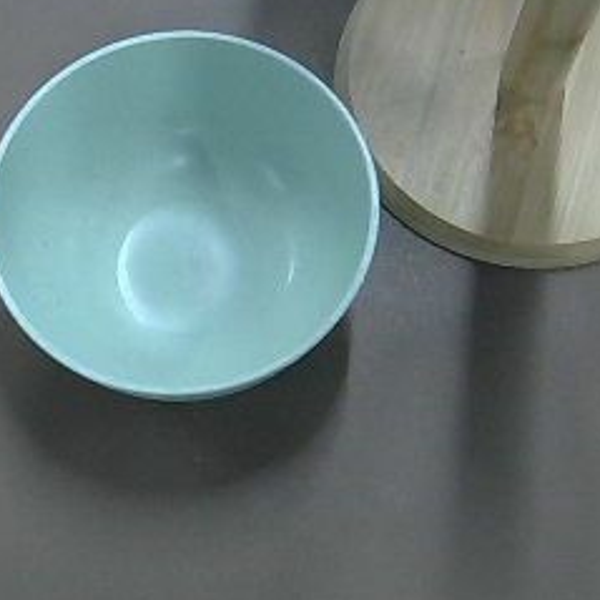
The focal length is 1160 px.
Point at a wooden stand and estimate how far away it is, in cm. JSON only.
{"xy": [533, 66], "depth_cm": 41.6}
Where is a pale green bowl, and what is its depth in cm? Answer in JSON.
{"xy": [182, 197], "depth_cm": 43.6}
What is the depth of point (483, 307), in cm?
43.2
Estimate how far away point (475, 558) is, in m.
0.408
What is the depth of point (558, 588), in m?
0.404
